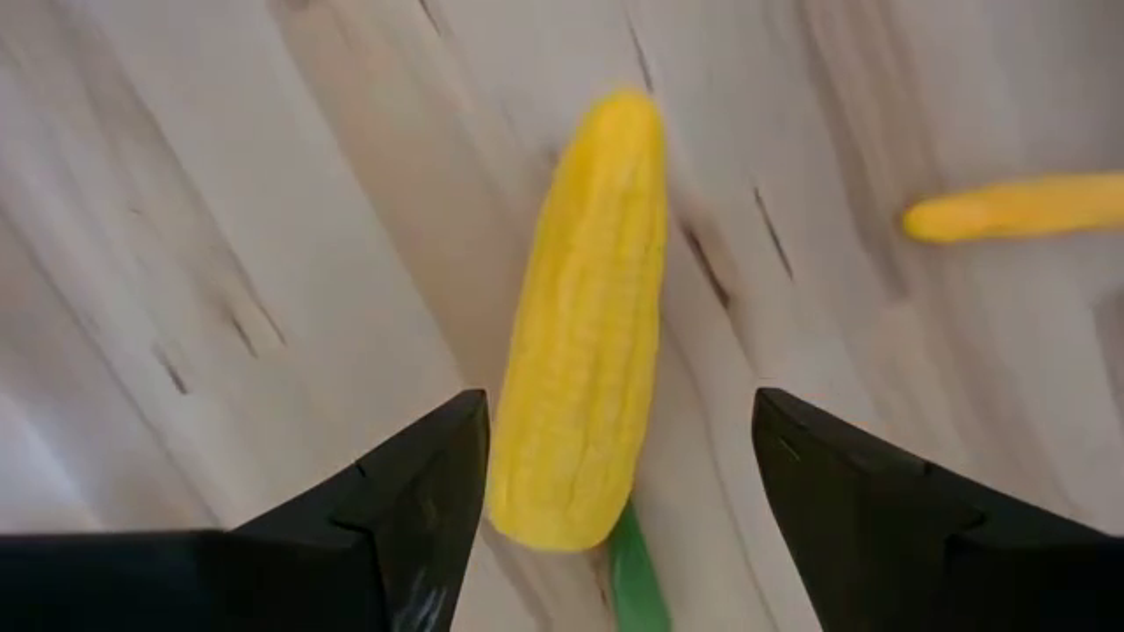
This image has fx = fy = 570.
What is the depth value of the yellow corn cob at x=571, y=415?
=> approximately 13.3 cm
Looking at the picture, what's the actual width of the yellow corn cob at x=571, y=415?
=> approximately 3.4 cm
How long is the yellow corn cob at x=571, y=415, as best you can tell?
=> approximately 11.3 cm
